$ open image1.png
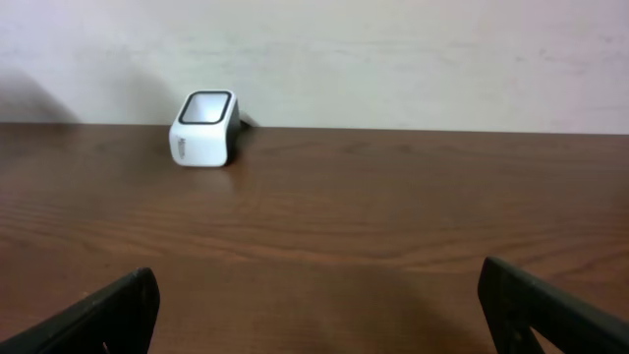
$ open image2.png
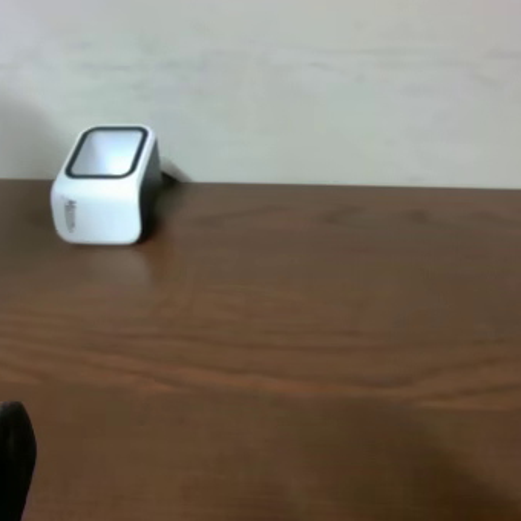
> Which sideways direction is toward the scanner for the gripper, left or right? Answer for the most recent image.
left
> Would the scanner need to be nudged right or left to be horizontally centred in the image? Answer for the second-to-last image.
right
